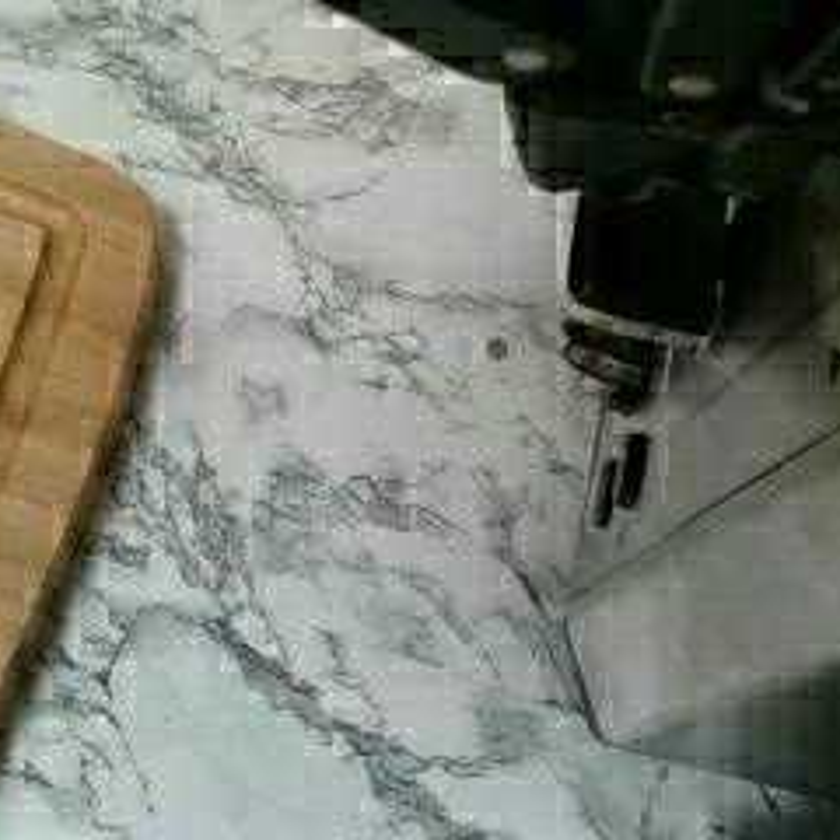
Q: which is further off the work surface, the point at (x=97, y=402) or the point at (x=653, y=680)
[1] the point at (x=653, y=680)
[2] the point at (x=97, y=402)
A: [1] the point at (x=653, y=680)
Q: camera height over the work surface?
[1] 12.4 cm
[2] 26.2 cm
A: [2] 26.2 cm
